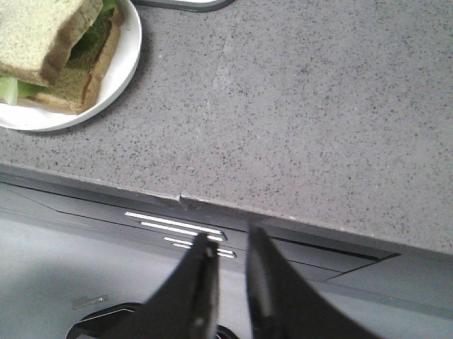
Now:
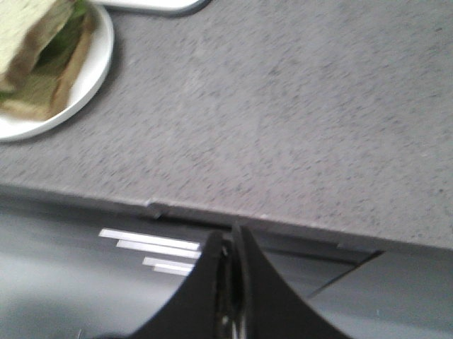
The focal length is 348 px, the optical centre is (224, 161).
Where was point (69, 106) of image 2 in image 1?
[100, 100]
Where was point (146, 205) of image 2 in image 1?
[176, 199]
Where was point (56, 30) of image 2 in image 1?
[88, 24]
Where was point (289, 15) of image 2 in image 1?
[322, 11]
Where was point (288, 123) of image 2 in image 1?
[319, 125]
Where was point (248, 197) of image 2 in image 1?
[277, 198]
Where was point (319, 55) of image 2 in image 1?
[352, 54]
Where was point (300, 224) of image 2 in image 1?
[329, 228]
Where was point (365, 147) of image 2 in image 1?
[397, 152]
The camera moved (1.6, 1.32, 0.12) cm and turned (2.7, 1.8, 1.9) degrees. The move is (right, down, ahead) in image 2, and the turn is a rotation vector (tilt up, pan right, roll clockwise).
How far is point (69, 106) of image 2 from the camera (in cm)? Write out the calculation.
Same point in image 1: (100, 100)
Lens distortion: small
Corrected for the turn = (100, 100) rotated by (-2.7, -1.8, -1.9) degrees = (87, 120)
Disparity in x = 87 - 69 = 18 px
Pixels from centre = 87 - 224 = -137 px
Depth = (focal length × move right - pixels from centre × move ahead) / disparity = (348 × 1.6 - (-137) × 0.12) / 18 = (556.8 - (-16.44)) / 18 = 573.24 / 18 = 31.8 cm
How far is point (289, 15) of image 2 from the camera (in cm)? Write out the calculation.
Same point in image 1: (322, 11)
Lens distortion: small
Corrected for the turn = (322, 11) rotated by (-2.7, -1.8, -1.9) degrees = (304, 28)
Disparity in x = 304 - 289 = 15 px
Pixels from centre = 304 - 224 = 80 px
Depth = (focal length × move right - pixels from centre × move ahead) / disparity = (348 × 1.6 - 80 × 0.12) / 15 = (556.8 - 9.6) / 15 = 547.2 / 15 = 36.5 cm
